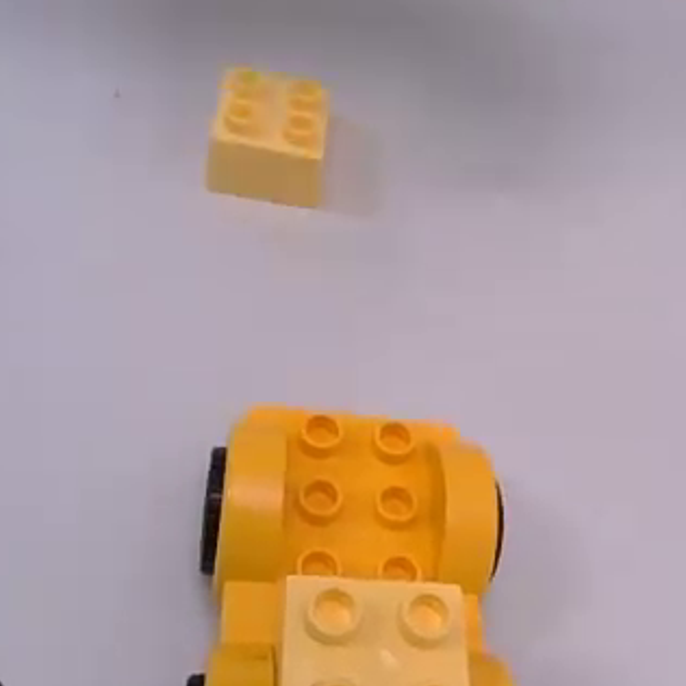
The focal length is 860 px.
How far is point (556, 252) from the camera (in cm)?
27.3
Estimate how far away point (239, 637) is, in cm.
15.9
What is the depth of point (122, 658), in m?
0.170
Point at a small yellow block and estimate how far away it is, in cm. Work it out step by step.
Location: (268, 131)
Edge pixels: (211, 126), (325, 146)
Apparent size = sqrt((325 - 211)^2 + (146 - 126)^2) = 116 px
Actual size: about 3.2 cm
Distance = focal length * actual size / apparent size = 860 * 3.2 / 116 = 23.7 cm
